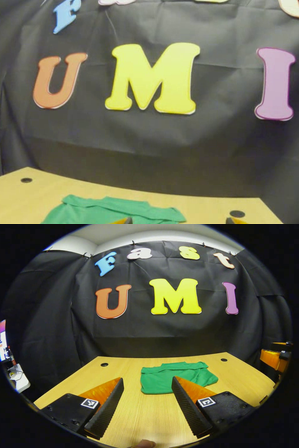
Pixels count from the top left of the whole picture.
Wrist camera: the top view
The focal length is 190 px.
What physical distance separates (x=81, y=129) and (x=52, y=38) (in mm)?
621

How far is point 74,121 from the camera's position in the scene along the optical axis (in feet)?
2.451

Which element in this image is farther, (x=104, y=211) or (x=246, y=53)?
(x=246, y=53)

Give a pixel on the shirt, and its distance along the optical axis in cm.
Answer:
(83, 217), 43.9 cm

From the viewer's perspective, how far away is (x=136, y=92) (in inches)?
27.92

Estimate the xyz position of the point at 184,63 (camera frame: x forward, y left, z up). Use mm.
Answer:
(678, -123, 210)

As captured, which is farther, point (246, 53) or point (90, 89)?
point (90, 89)

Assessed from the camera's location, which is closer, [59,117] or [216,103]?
[216,103]

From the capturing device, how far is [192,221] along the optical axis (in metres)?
0.459

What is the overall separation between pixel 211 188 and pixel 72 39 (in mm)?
996

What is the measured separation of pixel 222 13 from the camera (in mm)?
677

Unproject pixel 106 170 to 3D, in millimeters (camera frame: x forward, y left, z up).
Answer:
(708, 179, -255)

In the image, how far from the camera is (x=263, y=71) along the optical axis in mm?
573

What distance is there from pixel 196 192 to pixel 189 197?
0.134 ft

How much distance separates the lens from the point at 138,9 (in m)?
0.770

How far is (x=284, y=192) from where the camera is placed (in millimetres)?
512

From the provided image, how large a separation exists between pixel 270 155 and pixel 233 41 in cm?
52.1

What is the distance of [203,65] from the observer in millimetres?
658
